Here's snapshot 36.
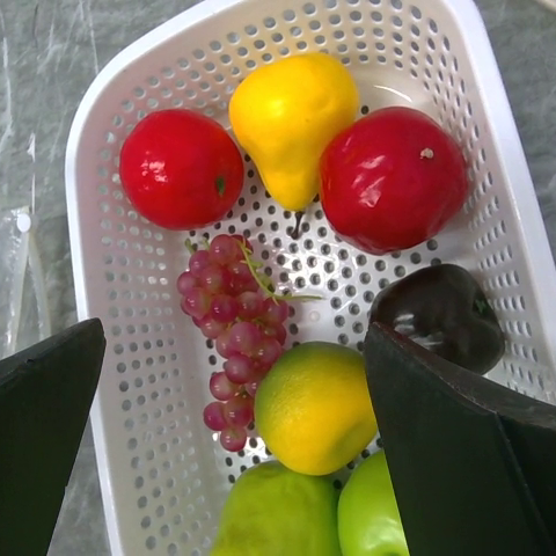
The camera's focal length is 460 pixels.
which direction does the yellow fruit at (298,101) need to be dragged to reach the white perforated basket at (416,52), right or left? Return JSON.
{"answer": "right"}
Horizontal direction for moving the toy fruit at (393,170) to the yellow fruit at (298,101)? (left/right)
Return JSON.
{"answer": "left"}
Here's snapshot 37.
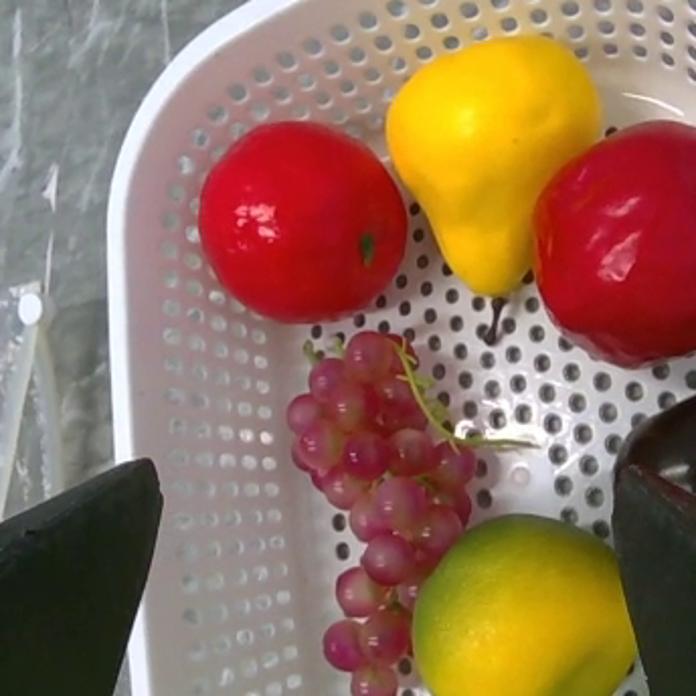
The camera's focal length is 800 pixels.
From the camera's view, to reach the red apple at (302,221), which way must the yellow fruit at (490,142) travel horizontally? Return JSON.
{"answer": "left"}
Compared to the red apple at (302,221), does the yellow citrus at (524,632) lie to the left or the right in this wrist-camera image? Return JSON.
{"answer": "right"}
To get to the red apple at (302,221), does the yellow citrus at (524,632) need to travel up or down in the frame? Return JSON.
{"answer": "up"}
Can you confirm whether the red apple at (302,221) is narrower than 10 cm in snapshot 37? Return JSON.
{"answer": true}
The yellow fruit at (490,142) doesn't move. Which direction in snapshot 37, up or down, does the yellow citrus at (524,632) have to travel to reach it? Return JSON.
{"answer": "up"}
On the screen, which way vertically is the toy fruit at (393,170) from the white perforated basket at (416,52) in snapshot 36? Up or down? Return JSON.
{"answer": "down"}
